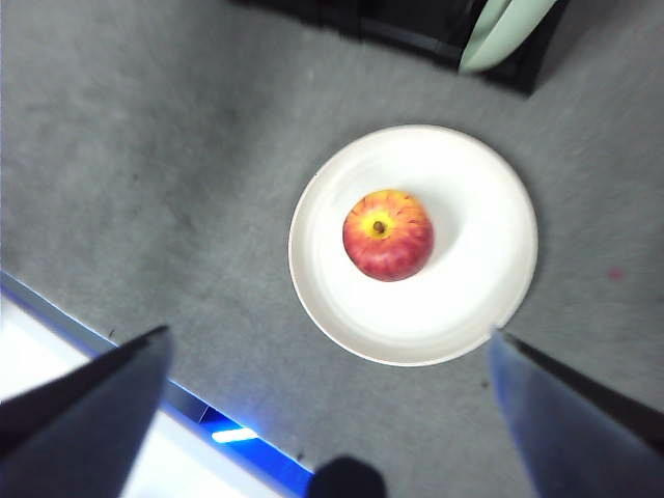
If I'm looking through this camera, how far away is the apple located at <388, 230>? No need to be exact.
~35 centimetres
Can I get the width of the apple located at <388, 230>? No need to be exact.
~7 centimetres
